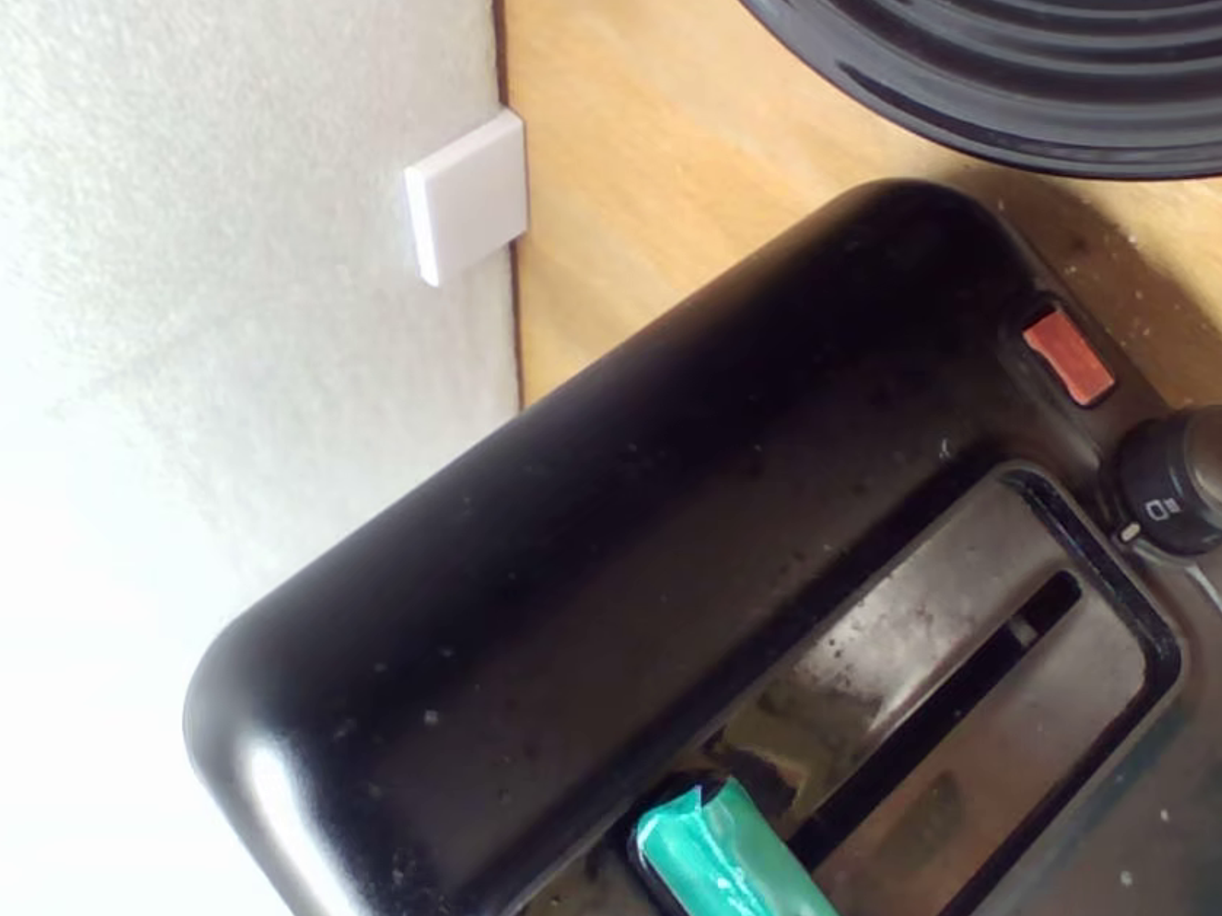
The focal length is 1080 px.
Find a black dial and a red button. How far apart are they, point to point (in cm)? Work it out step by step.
Black dial: pixel (1200, 475), depth ≈ 20.5 cm
Red button: pixel (1050, 337), depth ≈ 22.5 cm
Offset across the image ≈ 3.7 cm
Depth offset = 22.5 - 20.5 = 2.0 cm
Distance = √(offset across the image² + depth offset²) = √(3.7² + 2.0²) = 4.2 cm
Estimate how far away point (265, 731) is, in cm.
17.8
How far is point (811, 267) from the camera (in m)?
0.222
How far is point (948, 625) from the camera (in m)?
0.202
